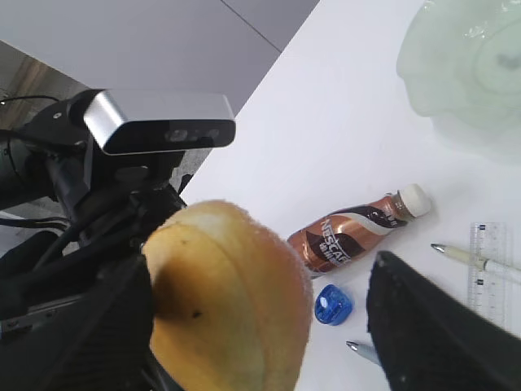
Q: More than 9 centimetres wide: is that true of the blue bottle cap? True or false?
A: False
